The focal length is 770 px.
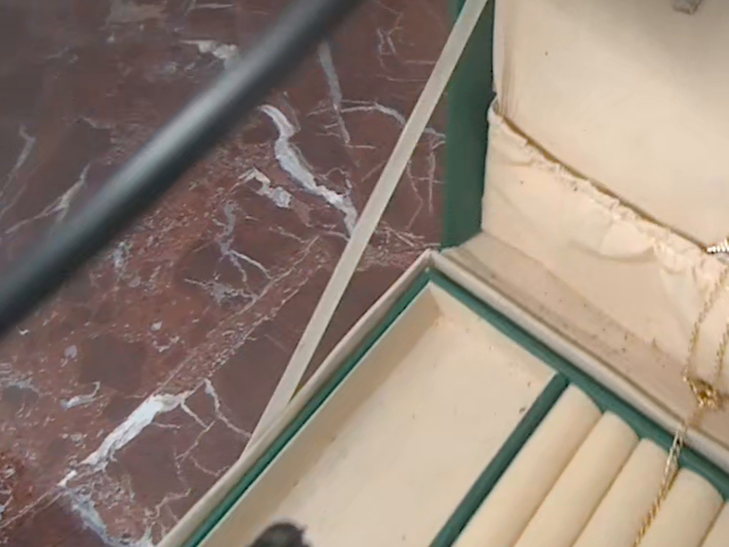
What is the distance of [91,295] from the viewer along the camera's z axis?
0.433m

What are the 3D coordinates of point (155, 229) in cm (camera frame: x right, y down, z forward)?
(-9.8, -2.5, 44.2)

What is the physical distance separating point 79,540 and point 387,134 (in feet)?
0.674

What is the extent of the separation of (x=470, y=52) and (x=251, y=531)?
0.536ft

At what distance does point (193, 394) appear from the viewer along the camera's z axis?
15.18 inches

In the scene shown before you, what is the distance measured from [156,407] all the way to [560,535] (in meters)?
0.203

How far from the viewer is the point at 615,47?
226 millimetres

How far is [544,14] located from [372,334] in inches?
5.02

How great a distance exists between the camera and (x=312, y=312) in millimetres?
385

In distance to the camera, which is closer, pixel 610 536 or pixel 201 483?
pixel 610 536

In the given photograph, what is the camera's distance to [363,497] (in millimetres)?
285

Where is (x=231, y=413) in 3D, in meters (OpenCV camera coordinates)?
(-0.049, 0.051, 0.374)

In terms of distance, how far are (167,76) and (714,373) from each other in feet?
1.222

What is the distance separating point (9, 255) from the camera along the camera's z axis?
0.463 m

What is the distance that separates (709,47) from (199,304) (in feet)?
0.906

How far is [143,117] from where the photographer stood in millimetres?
490

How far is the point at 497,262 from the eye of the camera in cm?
29.9

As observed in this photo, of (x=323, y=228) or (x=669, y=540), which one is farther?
(x=323, y=228)

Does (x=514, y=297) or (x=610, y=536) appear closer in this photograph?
(x=610, y=536)

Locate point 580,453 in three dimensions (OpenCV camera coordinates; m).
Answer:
(0.071, 0.055, 0.256)

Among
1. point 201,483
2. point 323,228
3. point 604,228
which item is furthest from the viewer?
point 323,228

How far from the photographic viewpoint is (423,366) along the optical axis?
11.90 inches

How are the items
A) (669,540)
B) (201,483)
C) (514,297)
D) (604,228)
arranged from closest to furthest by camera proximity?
(669,540) → (604,228) → (514,297) → (201,483)
